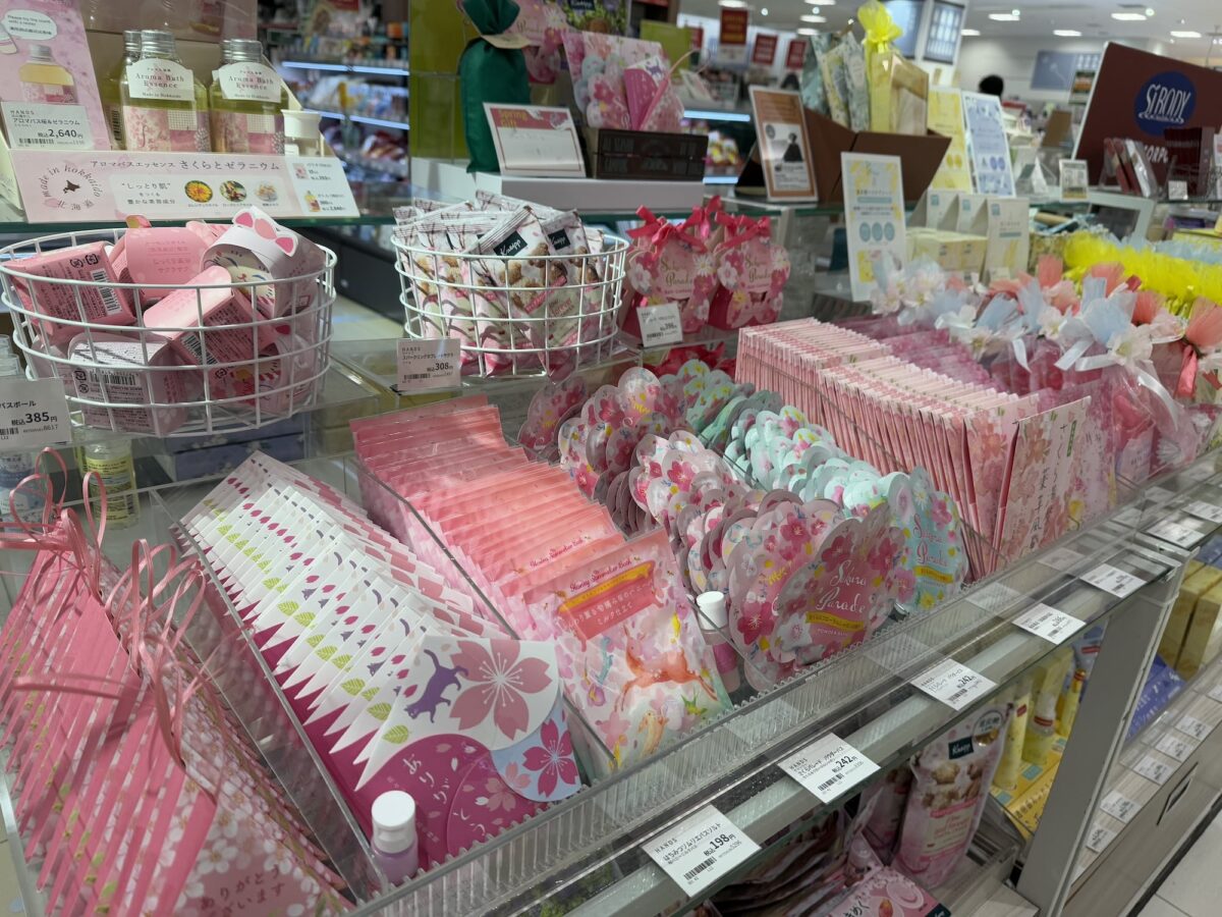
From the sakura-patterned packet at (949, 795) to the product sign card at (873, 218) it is seven hundred two millimetres.
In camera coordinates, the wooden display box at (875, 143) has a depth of one thousand four hundred fourteen millimetres.
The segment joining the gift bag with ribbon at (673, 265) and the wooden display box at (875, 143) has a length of four hundred ninety millimetres.
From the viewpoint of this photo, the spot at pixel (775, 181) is one thousand three hundred eighty-six millimetres away.
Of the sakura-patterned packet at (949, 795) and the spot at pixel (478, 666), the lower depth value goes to the spot at pixel (478, 666).
